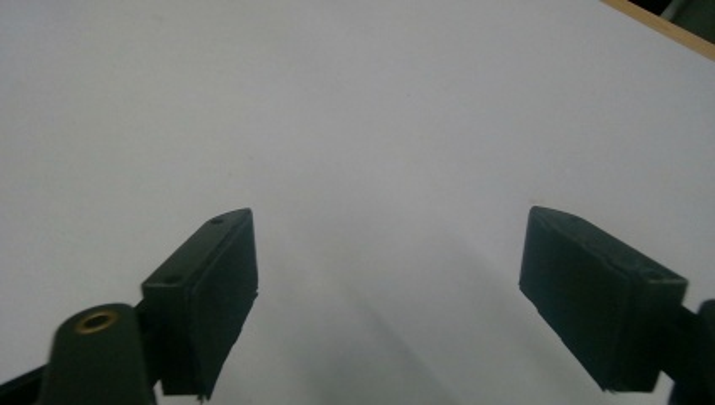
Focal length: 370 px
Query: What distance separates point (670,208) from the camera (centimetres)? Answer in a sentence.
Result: Relative to the camera, point (670,208) sits at a depth of 19.5 centimetres.
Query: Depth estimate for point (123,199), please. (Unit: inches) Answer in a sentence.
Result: In camera coordinates, point (123,199) has a depth of 6.0 inches.
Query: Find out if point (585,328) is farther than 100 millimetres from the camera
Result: nope
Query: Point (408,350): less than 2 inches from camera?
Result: nope
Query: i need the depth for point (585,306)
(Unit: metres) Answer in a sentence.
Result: The camera sees point (585,306) at a depth of 0.075 metres.
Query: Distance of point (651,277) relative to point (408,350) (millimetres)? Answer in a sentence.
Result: As the crow flies, point (408,350) to point (651,277) is 88 millimetres.
